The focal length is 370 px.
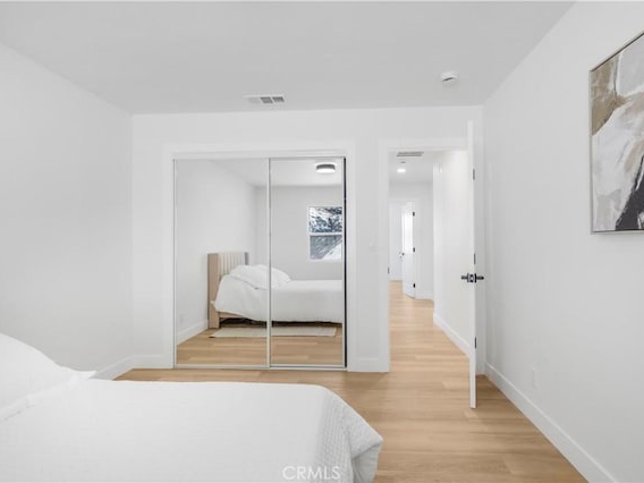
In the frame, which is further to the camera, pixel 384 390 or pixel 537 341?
pixel 384 390

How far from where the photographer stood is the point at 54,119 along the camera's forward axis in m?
2.83

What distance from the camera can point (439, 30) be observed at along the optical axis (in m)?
2.22

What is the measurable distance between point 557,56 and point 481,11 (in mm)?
551

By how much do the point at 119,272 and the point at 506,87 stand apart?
374 centimetres

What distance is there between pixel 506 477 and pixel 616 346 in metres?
0.88

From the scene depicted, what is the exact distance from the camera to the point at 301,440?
112 centimetres

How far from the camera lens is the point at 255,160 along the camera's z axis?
3.72m

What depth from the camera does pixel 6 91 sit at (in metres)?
2.44

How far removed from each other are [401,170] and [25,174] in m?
5.44

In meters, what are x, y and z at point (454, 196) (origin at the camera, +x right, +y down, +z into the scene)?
(1.64, -0.55, 4.57)

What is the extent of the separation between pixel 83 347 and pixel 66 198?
1201 mm

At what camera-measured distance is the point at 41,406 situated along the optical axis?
1.30m

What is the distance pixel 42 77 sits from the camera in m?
2.74

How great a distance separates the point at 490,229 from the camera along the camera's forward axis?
332cm

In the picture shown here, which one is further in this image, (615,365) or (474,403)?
(474,403)

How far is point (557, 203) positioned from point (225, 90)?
8.64 feet

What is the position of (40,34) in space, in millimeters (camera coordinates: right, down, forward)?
(-1715, -1260, 2332)

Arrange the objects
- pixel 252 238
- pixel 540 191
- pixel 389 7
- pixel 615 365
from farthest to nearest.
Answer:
pixel 252 238, pixel 540 191, pixel 389 7, pixel 615 365

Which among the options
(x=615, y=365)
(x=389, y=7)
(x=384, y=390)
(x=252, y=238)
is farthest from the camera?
(x=252, y=238)

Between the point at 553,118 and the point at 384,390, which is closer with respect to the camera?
the point at 553,118

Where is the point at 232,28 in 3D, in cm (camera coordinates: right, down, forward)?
(-53, -127, 225)

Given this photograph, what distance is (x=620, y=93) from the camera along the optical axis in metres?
1.60
